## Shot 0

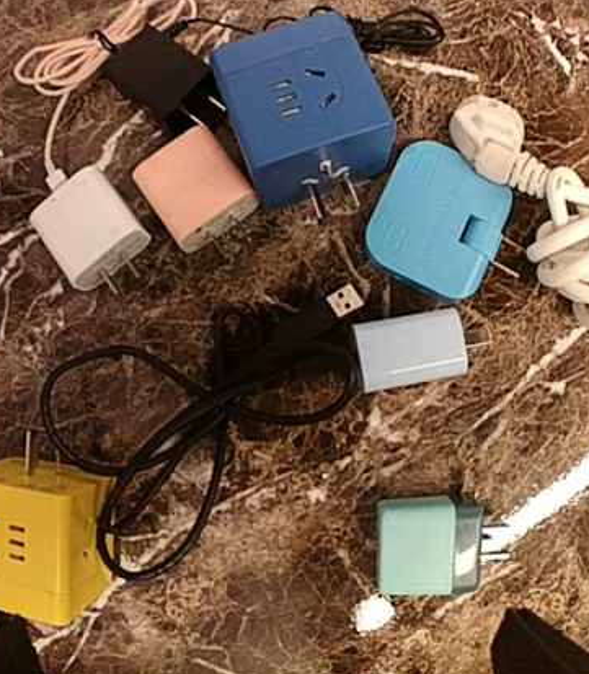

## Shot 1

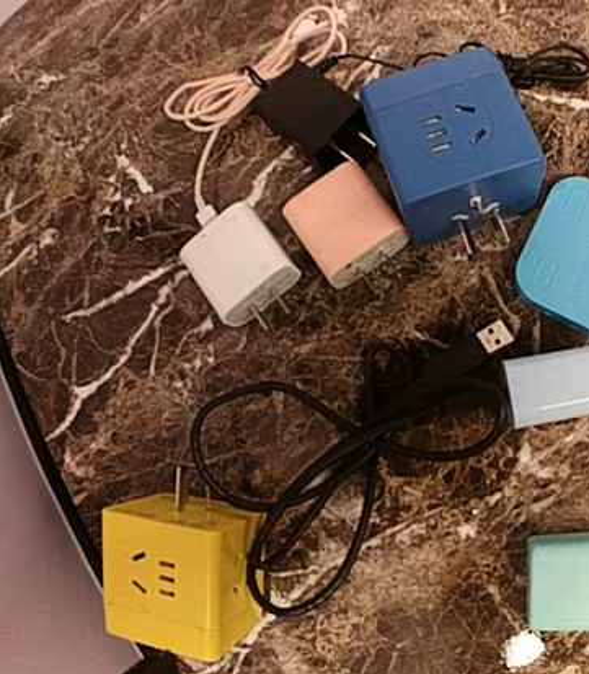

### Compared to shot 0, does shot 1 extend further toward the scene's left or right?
left

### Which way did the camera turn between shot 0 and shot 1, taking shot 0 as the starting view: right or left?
left

